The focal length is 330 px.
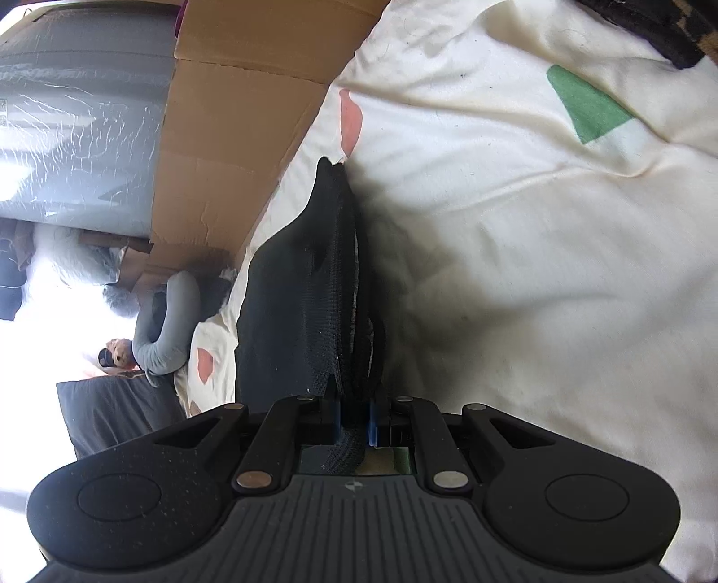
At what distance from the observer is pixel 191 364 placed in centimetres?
68.4

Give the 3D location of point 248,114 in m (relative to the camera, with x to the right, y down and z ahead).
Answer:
(-0.152, -0.268, 0.396)

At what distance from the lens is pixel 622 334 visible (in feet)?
0.29

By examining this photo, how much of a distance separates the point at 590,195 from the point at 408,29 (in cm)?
21.9

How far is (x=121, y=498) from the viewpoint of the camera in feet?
0.14

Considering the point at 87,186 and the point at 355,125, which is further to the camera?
the point at 87,186

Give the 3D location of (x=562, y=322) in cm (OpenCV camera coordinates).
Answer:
(8.0, 0.7, 11.2)

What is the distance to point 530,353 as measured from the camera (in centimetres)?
12.4

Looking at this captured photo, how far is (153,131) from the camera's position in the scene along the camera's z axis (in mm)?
439

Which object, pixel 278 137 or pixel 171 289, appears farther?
pixel 171 289

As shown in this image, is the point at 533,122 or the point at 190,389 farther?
the point at 190,389

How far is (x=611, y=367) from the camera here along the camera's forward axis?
9.1 cm

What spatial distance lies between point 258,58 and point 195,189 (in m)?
0.31

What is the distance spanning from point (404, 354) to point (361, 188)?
0.15 m

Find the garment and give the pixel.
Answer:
[314,292]

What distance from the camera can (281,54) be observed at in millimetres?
302

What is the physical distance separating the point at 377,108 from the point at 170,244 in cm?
64.9

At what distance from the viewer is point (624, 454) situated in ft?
0.26
